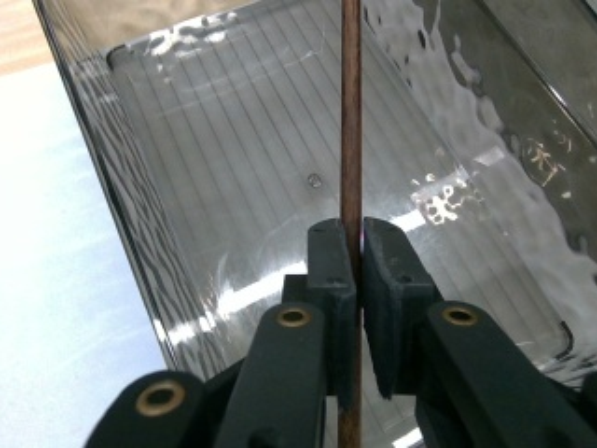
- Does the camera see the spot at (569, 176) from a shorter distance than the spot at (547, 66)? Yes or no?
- Yes
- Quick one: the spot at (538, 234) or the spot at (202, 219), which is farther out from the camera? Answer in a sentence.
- I'd go with the spot at (202, 219).
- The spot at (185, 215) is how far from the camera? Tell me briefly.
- Roughly 203 mm.
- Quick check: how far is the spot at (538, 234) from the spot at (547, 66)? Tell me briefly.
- ~76 mm
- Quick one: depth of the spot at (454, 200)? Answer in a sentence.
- The spot at (454, 200) sits about 203 mm away.
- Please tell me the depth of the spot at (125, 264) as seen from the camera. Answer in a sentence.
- That's 197 mm.
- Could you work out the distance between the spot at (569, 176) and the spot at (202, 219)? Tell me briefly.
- About 159 mm, straight-line.
